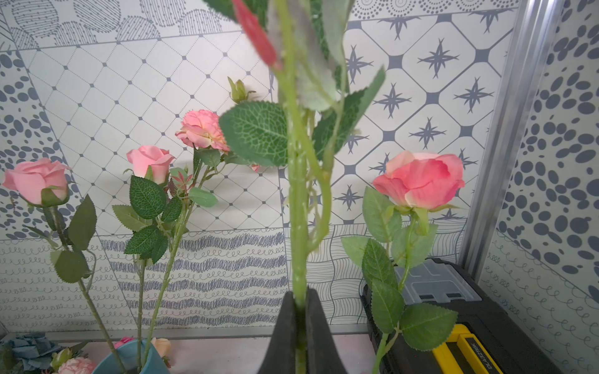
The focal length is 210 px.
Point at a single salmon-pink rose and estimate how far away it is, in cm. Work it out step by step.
Location: (419, 181)
Opposite edges: (416, 207), (421, 153)
Size in pixels = sqrt((421 - 416)^2 + (207 - 153)^2) = 54 px
True size ≈ 4.9 cm
Distance = focal length * true size / size in pixels = 210 * 4.9 / 54 = 19.1 cm
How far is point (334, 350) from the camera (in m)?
0.064
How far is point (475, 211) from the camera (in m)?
0.414
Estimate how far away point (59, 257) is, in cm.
23.9
